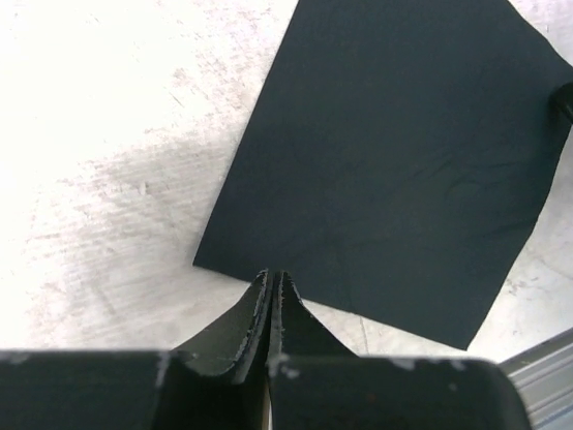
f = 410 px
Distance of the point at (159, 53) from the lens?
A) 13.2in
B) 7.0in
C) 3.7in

B) 7.0in

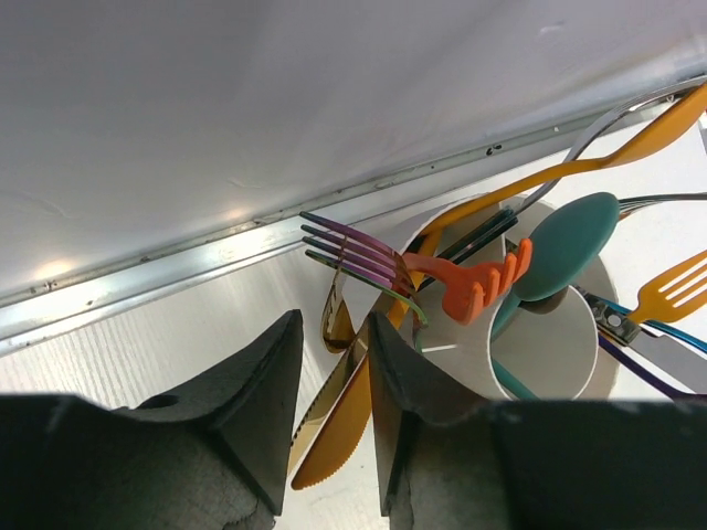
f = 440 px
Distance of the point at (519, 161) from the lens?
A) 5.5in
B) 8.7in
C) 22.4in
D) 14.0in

D) 14.0in

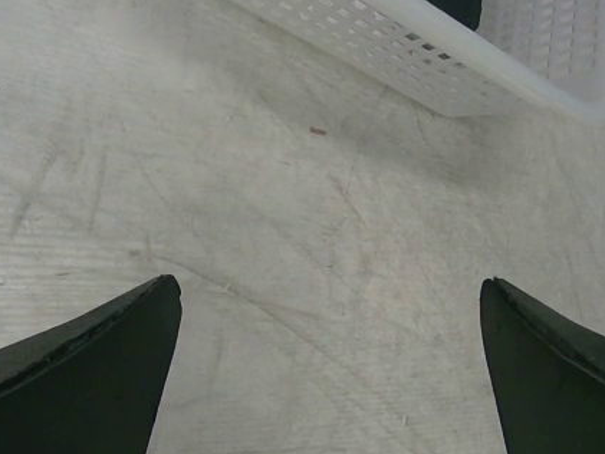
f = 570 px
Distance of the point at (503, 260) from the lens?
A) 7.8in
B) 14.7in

B) 14.7in

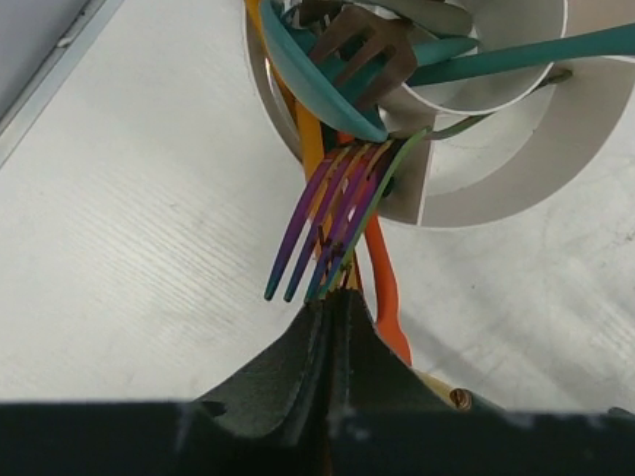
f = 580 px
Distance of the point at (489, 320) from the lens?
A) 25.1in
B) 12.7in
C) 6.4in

B) 12.7in

